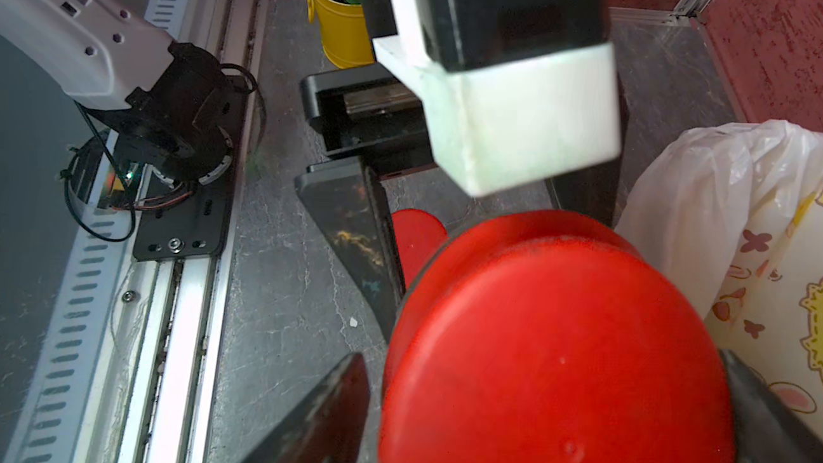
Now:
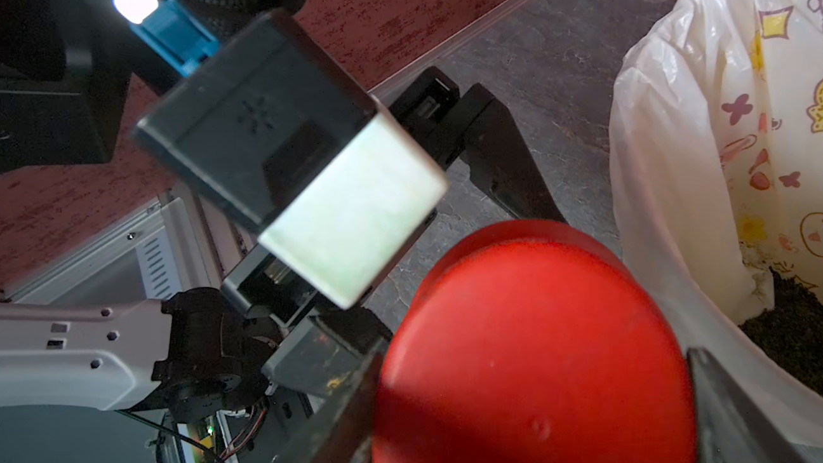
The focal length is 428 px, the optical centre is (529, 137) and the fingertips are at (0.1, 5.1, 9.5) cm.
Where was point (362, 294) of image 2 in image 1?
[486, 188]
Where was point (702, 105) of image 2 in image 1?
[742, 220]
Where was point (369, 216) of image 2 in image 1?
[545, 130]
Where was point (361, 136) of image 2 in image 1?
[584, 52]
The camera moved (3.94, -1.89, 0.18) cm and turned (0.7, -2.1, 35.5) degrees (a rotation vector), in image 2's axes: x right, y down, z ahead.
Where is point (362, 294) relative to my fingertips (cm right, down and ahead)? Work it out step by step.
Match in image 1: (486, 188)
Lens distortion: small
With the camera's turn undone = (486, 188) rotated by (-0.7, 2.1, -35.5) degrees = (540, 204)
Parallax in x = 540 − 362 = 178 px
Pixels from centre = 540 − 529 = 11 px
Depth = (focal length × move right − pixels from centre × move ahead) ÷ parallax = (428 × 3.94 − 11 × 0.18) ÷ 178 = (1686.32 − 1.98) ÷ 178 = 1684.34 ÷ 178 = 9.5 cm
Right of the camera ≈ -3.7 cm
Down from the camera ≈ 3.2 cm
From the fingertips = (right, down, depth) − fingertips = (-3.7, 3.2, 9.5) − (0.1, 5.1, 9.5) = (-3.8, -1.9, 0.0) cm
Between the fingers? maybe
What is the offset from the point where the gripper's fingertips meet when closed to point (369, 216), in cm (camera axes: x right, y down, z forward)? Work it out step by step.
Match in image 1: (545, 130)
Lens distortion: small
With the camera's turn undone = (545, 130) rotated by (-0.7, 2.1, -35.5) degrees = (554, 122)
Parallax in x = 554 − 369 = 185 px
Pixels from centre = 554 − 529 = 25 px
Depth = (focal length × move right − pixels from centre × move ahead) ÷ parallax = (428 × 3.94 − 25 × 0.18) ÷ 185 = (1686.32 − 4.5) ÷ 185 = 1681.82 ÷ 185 = 9.1 cm
Right of the camera = (x − centre x) × depth ÷ focal length = (369 − 529) × 9.1 ÷ 428 = -3.4 cm
Down from the camera = (y − centre y) × depth ÷ focal length = (216 − 137) × 9.1 ÷ 428 = 1.7 cm
From the fingertips = (right, down, depth) − fingertips = (-3.4, 1.7, 9.1) − (0.1, 5.1, 9.5) = (-3.5, -3.4, -0.4) cm
Between the fingers? no
